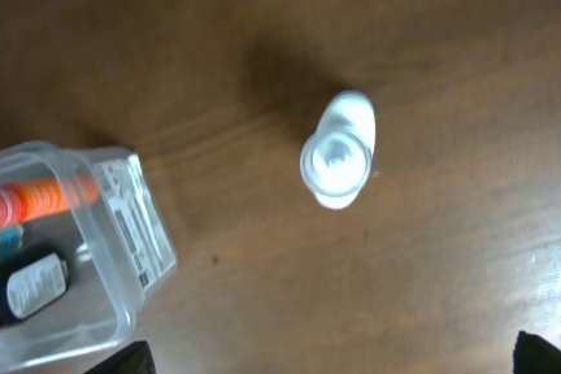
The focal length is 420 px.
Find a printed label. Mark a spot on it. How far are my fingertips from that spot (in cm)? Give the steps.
Where the fingertips would meet: at (316, 365), depth ≈ 9.5 cm
Printed label: at (37, 285), depth ≈ 32.9 cm
Ahead = object depth - fingertip depth = 32.9 - 9.5 = 23.4 cm
Right of the fingertips ≈ -22.0 cm
Down from the fingertips ≈ 2.4 cm
Total distance = √(ahead² + right² + down²) = √(23.4² + (-22.0)² + 2.4²) = 32.2 cm
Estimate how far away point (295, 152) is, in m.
0.32
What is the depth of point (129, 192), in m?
0.30
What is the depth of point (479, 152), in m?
0.30
